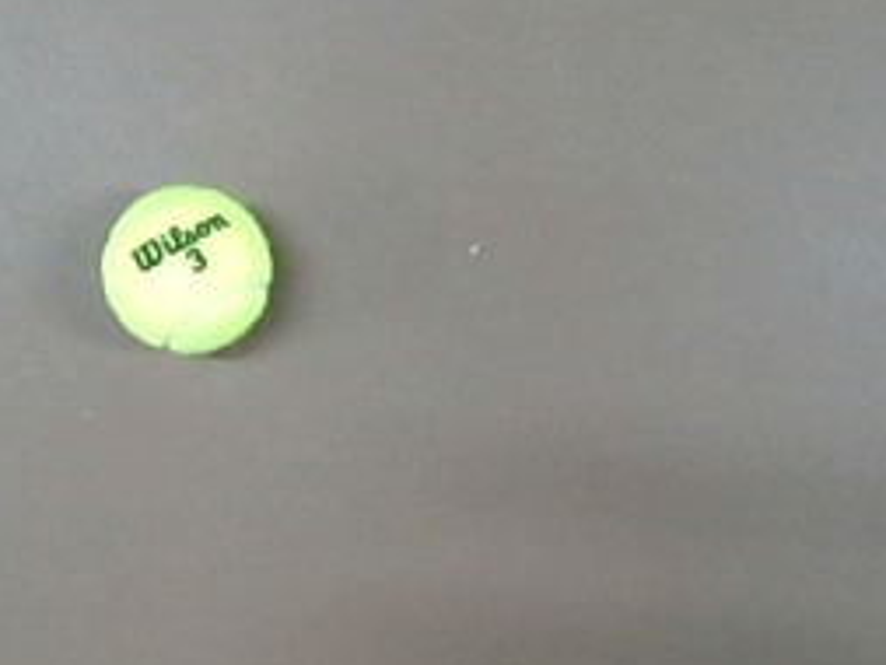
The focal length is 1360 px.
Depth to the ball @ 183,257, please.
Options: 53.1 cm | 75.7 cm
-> 53.1 cm
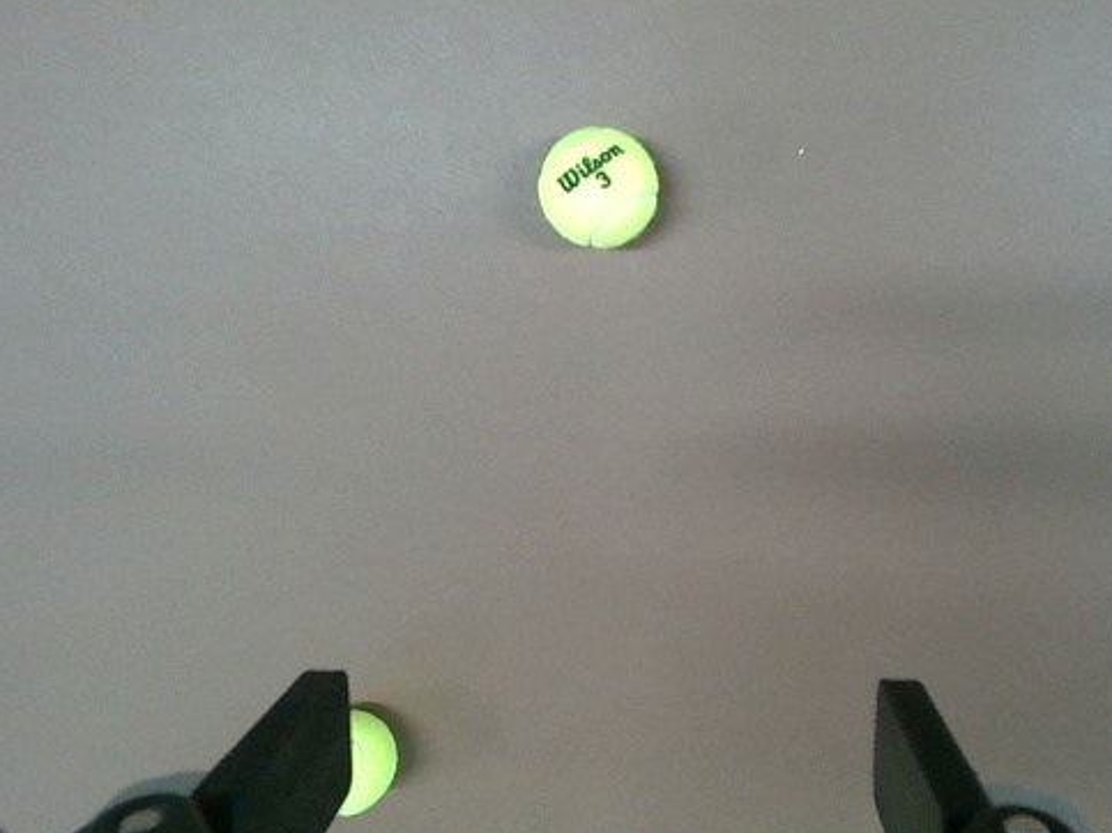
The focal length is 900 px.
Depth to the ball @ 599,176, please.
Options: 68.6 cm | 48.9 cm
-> 48.9 cm
